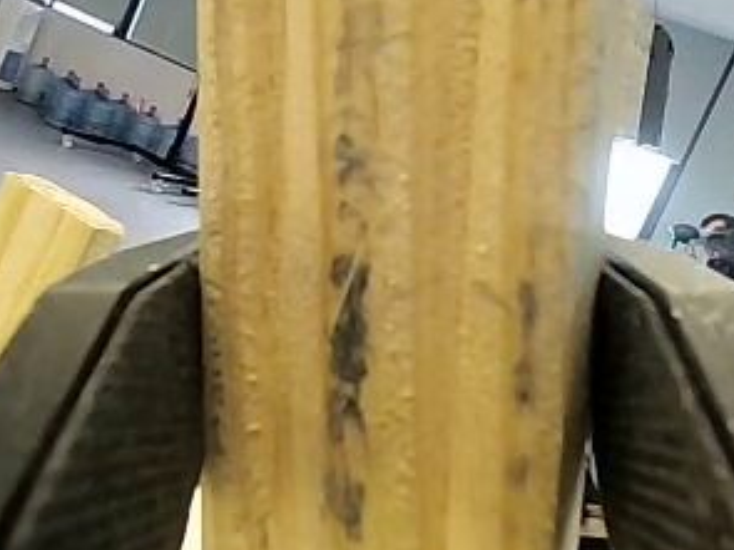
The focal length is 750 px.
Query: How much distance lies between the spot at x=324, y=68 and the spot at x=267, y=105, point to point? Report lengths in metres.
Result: About 0.007 metres, straight-line.
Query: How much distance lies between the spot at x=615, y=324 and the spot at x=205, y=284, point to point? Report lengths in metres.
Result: About 0.043 metres, straight-line.
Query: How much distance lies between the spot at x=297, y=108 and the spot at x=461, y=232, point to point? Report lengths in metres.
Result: About 0.020 metres, straight-line.
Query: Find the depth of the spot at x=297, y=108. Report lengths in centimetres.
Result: 7.2 centimetres.
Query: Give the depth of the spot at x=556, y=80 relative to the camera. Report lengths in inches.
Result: Roughly 2.7 inches from the viewpoint.
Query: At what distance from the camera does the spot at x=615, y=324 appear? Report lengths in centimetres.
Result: 7.4 centimetres.
